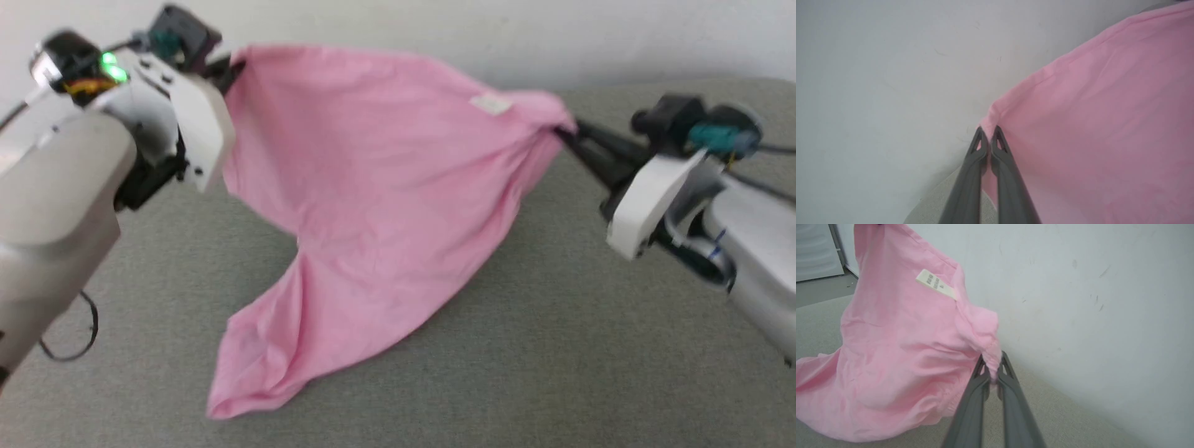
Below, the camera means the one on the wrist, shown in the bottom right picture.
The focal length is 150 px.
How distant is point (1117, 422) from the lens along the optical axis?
43.0 centimetres

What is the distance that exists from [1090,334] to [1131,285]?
130 millimetres

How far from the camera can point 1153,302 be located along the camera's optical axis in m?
0.28

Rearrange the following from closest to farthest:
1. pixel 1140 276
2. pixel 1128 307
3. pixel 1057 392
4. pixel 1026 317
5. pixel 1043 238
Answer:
pixel 1140 276 → pixel 1128 307 → pixel 1043 238 → pixel 1057 392 → pixel 1026 317

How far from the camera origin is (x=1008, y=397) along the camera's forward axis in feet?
0.23

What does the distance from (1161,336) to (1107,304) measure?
119 mm

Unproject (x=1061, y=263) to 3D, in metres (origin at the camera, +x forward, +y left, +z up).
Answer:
(0.340, -0.152, 0.162)

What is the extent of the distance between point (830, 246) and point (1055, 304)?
1800mm

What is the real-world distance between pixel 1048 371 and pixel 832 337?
57.6cm

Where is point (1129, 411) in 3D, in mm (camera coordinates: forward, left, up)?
(396, -362, -200)

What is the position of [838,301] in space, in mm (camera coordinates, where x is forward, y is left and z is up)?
(462, 489, 109)

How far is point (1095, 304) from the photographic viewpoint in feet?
1.11

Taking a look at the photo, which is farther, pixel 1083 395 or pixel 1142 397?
pixel 1083 395

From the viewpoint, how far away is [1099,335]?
36.0 centimetres

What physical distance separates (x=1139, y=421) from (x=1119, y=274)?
1.293 ft

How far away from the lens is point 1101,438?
31.4 centimetres

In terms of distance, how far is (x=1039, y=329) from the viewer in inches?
17.53

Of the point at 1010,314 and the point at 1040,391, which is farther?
the point at 1010,314

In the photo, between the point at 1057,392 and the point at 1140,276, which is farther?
the point at 1057,392

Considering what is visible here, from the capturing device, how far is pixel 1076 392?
0.47 meters

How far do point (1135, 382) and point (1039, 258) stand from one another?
1.237 feet

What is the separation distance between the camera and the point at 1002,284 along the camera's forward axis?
0.45 m

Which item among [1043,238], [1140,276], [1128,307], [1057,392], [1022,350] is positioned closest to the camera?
[1140,276]
